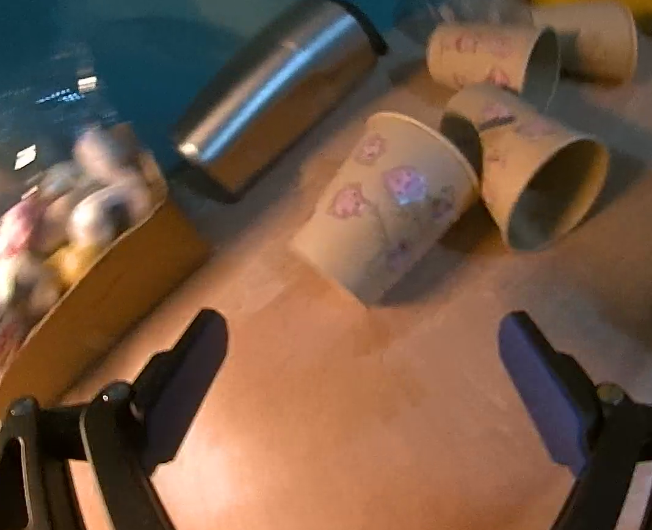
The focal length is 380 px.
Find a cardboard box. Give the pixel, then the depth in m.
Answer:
(106, 286), 0.204 m

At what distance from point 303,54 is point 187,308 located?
0.187m

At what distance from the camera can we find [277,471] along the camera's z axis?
0.574 feet

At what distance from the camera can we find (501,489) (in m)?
0.139

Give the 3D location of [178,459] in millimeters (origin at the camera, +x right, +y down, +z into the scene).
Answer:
(-89, 118, 191)

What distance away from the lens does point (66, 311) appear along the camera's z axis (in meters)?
0.192

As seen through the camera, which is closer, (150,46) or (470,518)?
(470,518)

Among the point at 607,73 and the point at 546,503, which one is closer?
the point at 546,503

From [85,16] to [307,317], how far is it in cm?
26.8

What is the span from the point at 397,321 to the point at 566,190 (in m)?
0.124

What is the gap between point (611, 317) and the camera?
155mm

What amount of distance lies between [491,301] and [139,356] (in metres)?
0.225

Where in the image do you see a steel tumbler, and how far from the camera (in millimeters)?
[280,90], 227 millimeters

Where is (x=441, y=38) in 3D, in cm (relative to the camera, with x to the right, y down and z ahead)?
(8.1, -15.9, 22.1)

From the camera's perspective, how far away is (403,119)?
0.546ft

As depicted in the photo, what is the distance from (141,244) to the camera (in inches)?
8.05

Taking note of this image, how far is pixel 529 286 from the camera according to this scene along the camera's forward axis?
0.179m

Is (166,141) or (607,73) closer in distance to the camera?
(607,73)

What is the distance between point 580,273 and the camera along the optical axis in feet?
0.560
